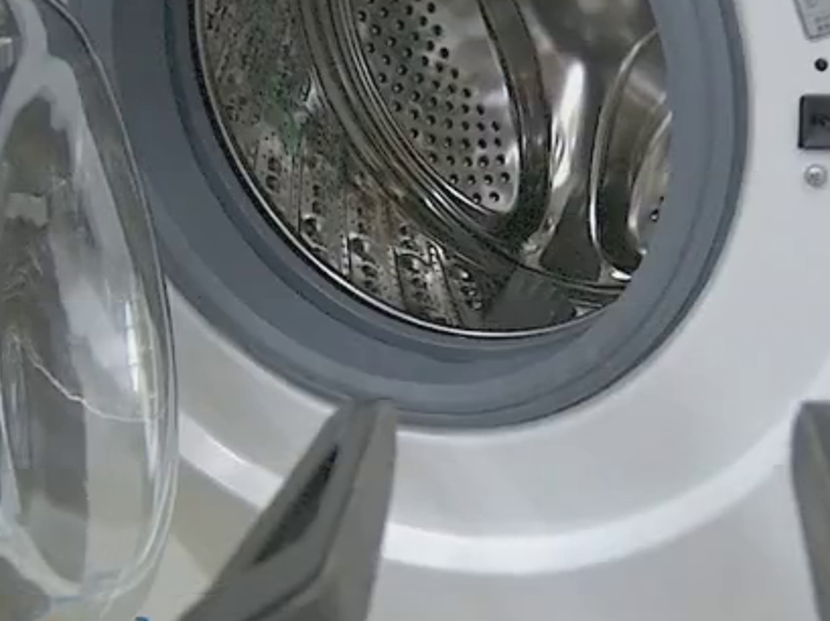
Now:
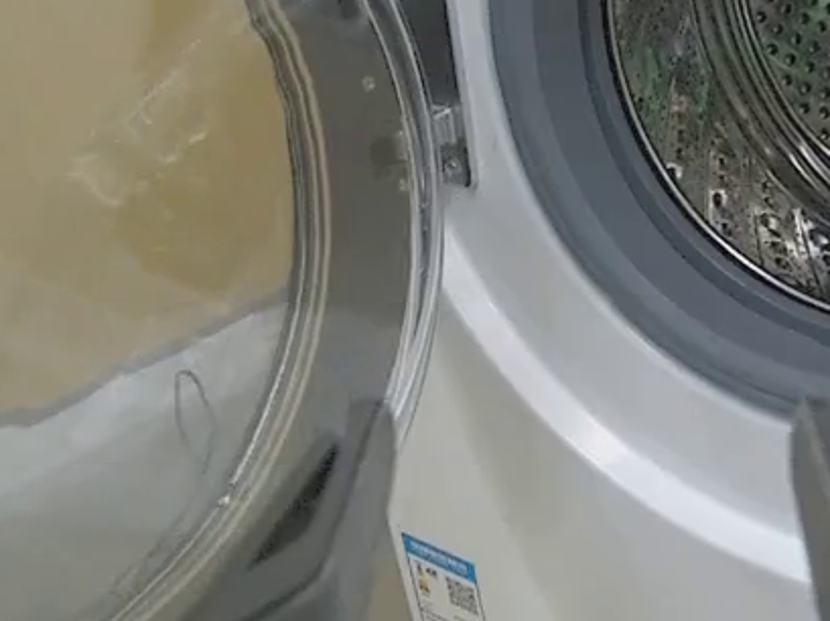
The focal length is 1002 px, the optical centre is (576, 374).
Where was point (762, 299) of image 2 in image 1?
[375, 325]
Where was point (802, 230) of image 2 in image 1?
[442, 266]
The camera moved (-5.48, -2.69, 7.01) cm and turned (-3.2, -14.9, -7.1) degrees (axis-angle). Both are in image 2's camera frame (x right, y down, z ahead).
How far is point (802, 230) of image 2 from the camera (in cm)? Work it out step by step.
Same point in image 1: (442, 266)
Lens distortion: small
Corrected for the turn = (442, 266) rotated by (3.2, 14.9, 7.1) degrees = (722, 209)
Parallax in x = 722 - 802 = -80 px
Pixels from centre = 722 - 576 = 146 px
Depth = (focal length × move right - pixels from centre × move ahead) / parallax = (1002 × (-5.48) - 146 × 7.01) / (-80) = (-5490.96 - 1023.46) / (-80) = -6514.42 / (-80) = 81.4 cm
